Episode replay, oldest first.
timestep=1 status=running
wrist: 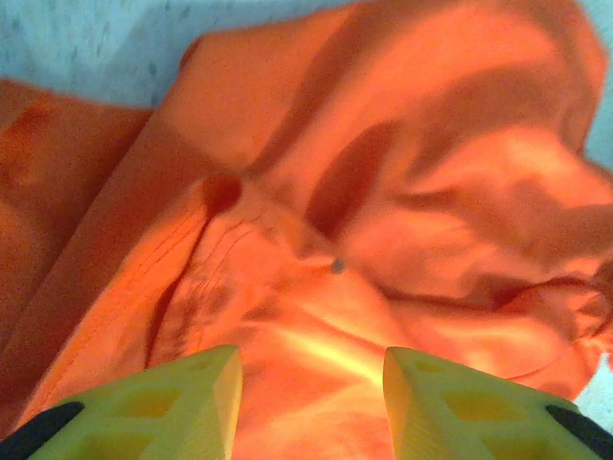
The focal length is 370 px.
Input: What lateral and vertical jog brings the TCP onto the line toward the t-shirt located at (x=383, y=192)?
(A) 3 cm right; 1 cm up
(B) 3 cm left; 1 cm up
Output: A
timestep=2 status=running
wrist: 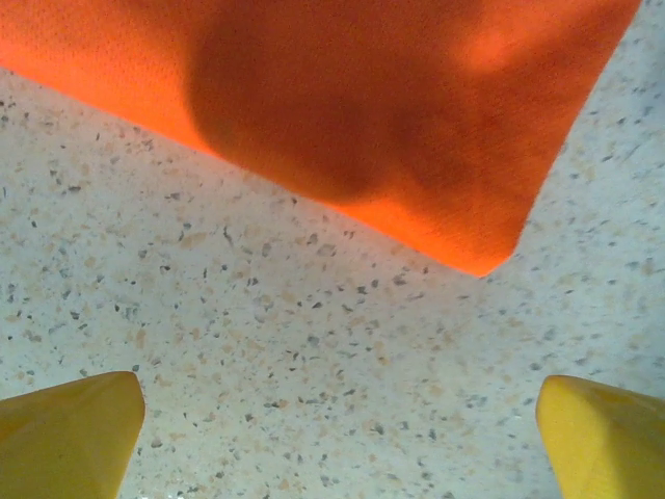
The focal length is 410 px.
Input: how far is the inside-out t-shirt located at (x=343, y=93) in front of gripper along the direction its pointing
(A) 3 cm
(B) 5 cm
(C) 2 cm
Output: B
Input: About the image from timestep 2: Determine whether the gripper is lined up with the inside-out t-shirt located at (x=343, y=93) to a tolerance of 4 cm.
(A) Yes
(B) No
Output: B
